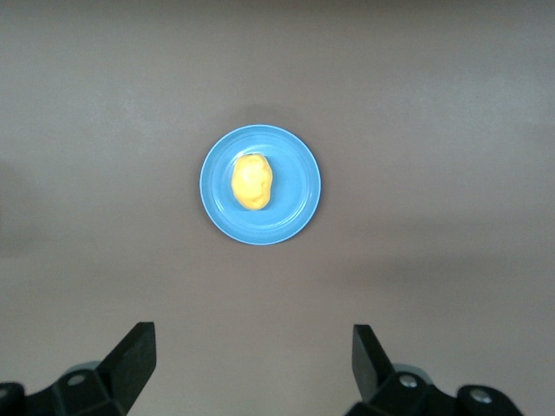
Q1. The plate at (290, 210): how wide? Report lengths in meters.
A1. Roughly 0.201 meters.

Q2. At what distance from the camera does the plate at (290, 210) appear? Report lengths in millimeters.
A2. It's roughly 577 millimeters from the lens.

